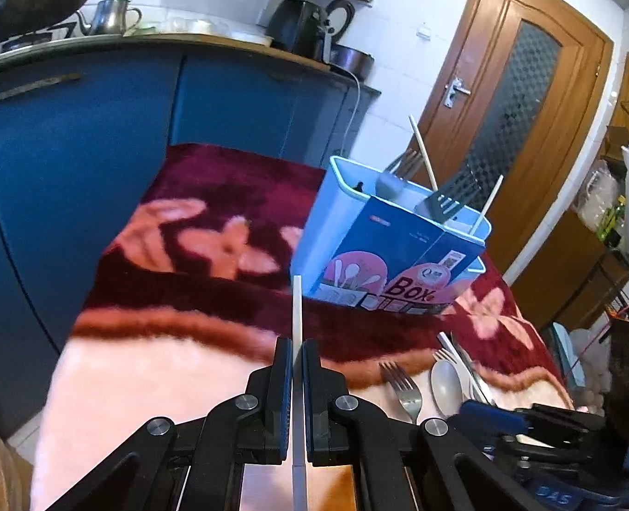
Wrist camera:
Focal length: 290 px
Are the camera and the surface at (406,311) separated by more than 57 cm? no
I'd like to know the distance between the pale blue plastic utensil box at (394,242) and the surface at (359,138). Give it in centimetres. approximately 150.0 cm
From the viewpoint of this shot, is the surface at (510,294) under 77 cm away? yes
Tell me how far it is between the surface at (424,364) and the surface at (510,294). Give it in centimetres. approximately 31.5 cm
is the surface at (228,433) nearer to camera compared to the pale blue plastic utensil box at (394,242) yes
